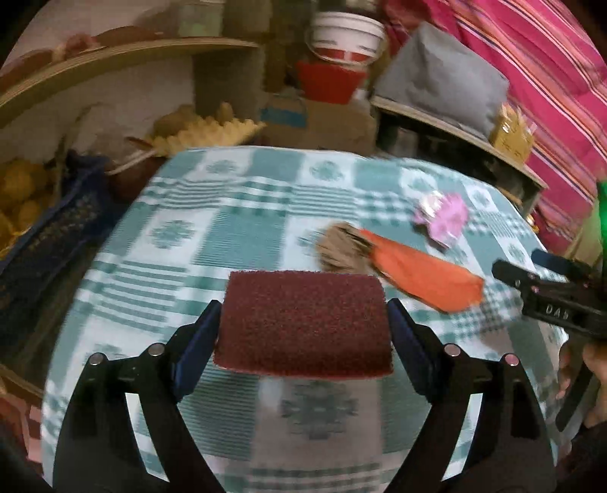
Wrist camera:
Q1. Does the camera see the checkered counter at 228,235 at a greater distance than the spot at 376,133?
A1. No.

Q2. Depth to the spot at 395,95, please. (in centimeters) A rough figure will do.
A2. 75

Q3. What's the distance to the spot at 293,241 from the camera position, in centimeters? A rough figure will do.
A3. 23

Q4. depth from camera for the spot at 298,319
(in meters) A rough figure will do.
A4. 0.11

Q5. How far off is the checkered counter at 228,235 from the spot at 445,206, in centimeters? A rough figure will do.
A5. 25

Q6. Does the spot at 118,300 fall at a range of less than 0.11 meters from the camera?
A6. No.

